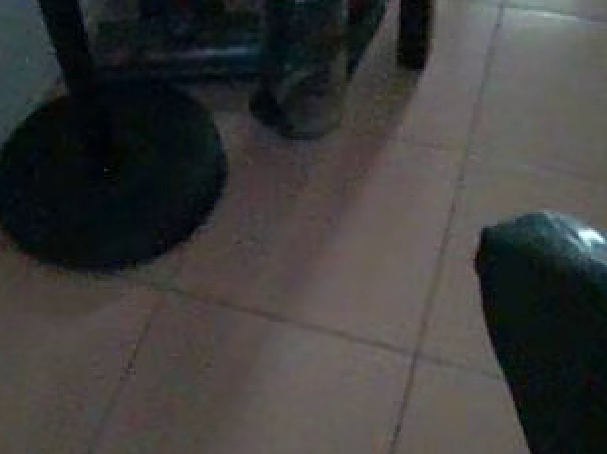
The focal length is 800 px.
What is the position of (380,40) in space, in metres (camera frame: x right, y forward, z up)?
(0.101, 1.092, 0.252)

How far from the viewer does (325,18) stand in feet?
2.86

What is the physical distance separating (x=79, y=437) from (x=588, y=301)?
785 millimetres

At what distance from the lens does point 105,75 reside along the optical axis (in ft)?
3.32

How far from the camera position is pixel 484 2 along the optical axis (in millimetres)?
1131

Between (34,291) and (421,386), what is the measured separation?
431 mm

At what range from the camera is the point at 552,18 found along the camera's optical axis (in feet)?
3.63

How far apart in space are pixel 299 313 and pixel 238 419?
13.1cm

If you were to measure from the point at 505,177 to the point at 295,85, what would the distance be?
0.27 meters

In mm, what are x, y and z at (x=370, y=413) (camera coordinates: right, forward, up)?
(64, 804, -183)

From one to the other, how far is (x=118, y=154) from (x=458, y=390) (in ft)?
1.50

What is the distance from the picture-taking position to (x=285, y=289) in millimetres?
876

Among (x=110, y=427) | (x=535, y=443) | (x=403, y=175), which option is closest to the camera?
(x=535, y=443)

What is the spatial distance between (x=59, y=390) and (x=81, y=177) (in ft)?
0.83

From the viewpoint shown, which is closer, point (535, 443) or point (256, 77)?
point (535, 443)

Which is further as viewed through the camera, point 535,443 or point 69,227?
point 69,227

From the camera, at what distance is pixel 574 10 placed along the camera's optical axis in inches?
43.80

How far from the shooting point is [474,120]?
39.57 inches

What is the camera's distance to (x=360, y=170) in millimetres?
965

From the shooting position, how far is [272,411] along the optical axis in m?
0.81

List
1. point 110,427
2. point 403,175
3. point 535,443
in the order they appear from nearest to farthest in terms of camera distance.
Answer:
point 535,443 → point 110,427 → point 403,175

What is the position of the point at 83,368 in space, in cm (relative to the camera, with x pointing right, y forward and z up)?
(-23.3, 83.0, -14.9)

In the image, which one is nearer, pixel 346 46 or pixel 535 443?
pixel 535 443
